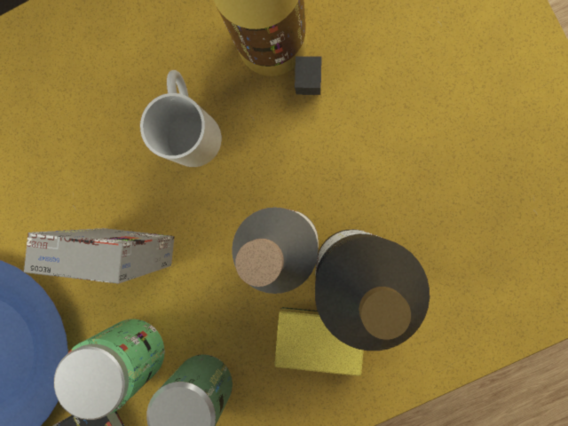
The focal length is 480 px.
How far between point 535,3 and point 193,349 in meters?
0.605

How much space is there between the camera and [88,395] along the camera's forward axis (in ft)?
1.631

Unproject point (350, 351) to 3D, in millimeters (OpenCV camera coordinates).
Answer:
(79, 165, 576)

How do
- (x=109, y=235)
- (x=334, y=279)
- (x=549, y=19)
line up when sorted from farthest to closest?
(x=549, y=19), (x=109, y=235), (x=334, y=279)

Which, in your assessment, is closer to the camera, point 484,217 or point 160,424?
point 160,424

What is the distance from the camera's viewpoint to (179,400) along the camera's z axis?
0.508 meters

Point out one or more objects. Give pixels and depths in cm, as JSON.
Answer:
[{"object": "box", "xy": [98, 254], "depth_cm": 45.8}, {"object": "sponge", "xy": [312, 345], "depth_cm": 57.9}, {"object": "block", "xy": [308, 75], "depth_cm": 57.6}, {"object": "bottle", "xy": [369, 290], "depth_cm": 31.0}]

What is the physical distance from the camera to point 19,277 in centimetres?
61.8

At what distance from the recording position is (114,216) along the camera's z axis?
0.627 m

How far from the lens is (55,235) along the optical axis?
461mm

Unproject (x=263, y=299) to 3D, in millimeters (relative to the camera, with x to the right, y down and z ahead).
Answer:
(-26, 110, 613)

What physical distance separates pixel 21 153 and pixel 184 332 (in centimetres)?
31.7

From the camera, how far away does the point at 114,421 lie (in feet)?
2.015

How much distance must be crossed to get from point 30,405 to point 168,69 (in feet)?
1.530

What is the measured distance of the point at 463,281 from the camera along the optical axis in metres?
0.595

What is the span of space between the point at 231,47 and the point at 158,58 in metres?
0.096

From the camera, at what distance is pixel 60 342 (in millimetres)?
614

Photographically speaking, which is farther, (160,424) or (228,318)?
(228,318)
